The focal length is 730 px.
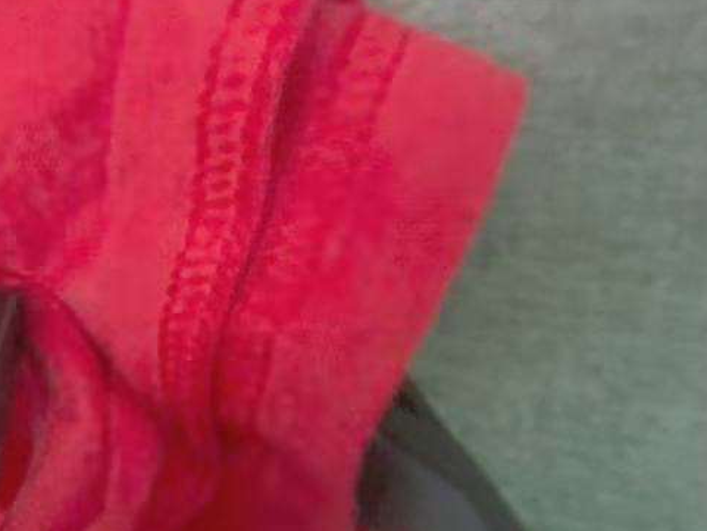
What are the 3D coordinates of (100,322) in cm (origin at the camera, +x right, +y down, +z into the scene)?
(-3.1, 0.7, 8.6)

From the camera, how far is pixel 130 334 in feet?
0.28

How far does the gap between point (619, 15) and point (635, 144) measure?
1.5 cm

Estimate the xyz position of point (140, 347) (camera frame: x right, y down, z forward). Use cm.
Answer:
(-2.5, 1.0, 8.3)

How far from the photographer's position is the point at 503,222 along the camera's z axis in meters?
0.09

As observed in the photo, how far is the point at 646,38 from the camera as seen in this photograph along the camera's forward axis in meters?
0.09

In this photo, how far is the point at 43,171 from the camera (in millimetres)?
87

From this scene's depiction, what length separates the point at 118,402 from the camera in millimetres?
88

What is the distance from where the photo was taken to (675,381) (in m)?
0.10

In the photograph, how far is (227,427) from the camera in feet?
0.28

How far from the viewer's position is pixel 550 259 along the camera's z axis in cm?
9.4

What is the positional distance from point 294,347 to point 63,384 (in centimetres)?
3.3

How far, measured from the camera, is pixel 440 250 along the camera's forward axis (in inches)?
3.25

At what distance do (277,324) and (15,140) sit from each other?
0.04 metres

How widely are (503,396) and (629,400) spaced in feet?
0.05

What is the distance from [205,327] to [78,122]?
31mm

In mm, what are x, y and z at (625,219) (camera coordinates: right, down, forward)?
(30, -5, 93)
